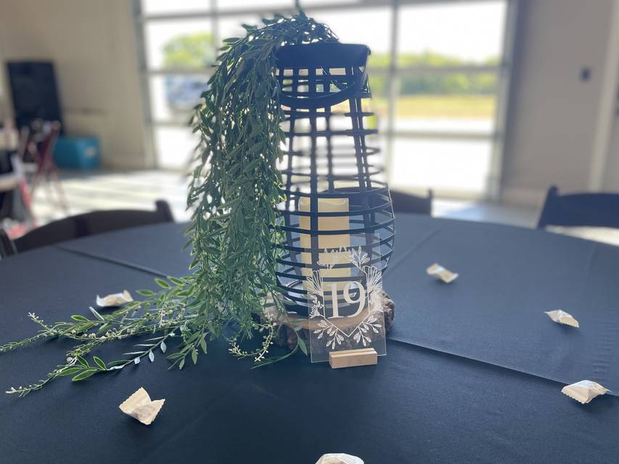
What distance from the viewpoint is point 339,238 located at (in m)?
0.82

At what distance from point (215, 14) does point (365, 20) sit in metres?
2.15

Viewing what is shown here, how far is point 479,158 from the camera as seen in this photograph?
18.2 feet

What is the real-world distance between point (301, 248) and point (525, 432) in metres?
0.41

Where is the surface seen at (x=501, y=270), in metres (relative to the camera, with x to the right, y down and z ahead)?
(0.47, 0.09, 1.16)

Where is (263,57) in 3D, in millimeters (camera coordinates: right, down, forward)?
(-67, -258, 718)

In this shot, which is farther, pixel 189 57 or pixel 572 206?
pixel 189 57

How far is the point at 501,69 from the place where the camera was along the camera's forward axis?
4950mm

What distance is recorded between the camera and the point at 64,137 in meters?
7.65

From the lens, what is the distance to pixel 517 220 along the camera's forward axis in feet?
14.5

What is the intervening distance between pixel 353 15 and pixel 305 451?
18.9 ft

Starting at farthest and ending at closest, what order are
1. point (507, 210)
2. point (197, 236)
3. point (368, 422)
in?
point (507, 210) > point (197, 236) > point (368, 422)

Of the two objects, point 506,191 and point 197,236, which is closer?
point 197,236

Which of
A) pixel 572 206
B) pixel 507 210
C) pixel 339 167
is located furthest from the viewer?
pixel 507 210

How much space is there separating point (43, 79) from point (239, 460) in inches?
335

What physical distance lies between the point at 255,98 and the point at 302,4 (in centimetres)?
567

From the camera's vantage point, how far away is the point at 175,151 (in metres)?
7.36

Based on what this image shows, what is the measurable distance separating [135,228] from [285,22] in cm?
94

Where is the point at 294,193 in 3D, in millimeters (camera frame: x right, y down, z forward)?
(-23, -61, 779)

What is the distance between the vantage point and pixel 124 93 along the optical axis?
7.26 meters

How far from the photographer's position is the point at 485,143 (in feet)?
17.2

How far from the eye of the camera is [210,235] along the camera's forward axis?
29.5 inches

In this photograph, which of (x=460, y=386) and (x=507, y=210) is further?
(x=507, y=210)
